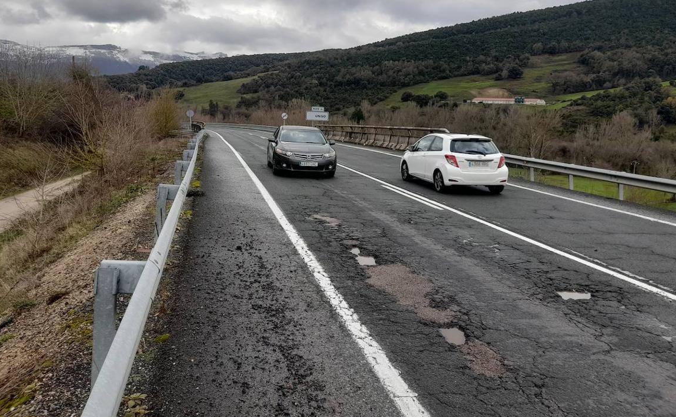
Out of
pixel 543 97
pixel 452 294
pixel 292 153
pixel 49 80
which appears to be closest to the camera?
pixel 452 294

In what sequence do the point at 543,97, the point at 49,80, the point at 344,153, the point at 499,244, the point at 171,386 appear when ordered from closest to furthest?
the point at 171,386, the point at 499,244, the point at 344,153, the point at 49,80, the point at 543,97

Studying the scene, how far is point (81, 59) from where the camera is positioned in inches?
1490

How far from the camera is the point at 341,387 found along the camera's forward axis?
338 centimetres

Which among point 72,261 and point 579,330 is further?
point 72,261

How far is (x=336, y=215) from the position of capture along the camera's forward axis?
368 inches

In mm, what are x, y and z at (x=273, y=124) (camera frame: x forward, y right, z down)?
(70472, -9102, -11846)

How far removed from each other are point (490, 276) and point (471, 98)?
7573 cm

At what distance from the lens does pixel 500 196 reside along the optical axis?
40.9 feet

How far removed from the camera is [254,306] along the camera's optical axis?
15.7ft

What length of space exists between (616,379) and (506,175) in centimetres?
936

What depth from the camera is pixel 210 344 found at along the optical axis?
393 centimetres

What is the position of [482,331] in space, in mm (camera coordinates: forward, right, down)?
(4348, 1252, 1069)

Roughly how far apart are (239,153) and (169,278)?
783 inches

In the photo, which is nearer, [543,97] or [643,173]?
[643,173]

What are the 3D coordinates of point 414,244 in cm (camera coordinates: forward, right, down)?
(737, 112, 53)

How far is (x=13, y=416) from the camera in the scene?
2.98m

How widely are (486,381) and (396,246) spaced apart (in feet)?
12.5

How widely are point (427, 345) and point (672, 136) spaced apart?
58.2m

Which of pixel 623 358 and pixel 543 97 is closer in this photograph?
pixel 623 358

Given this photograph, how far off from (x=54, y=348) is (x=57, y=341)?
214mm

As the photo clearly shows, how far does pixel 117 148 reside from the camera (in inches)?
656

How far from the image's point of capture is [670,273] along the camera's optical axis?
626cm
